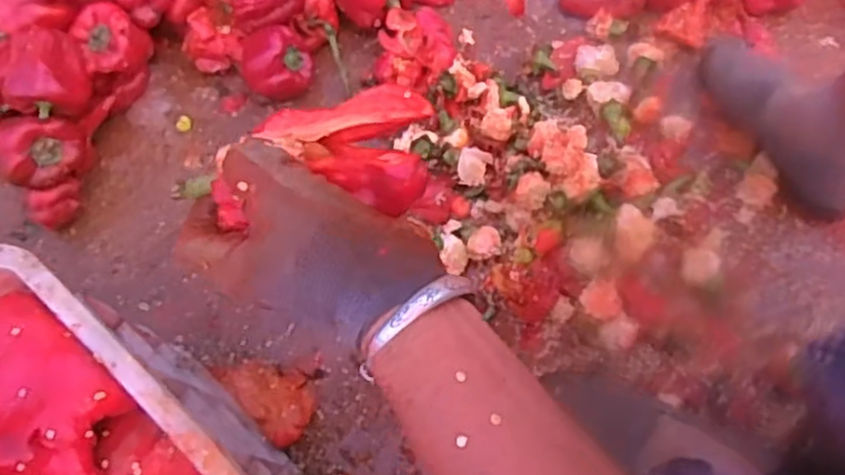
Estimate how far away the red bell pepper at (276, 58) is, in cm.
85.5
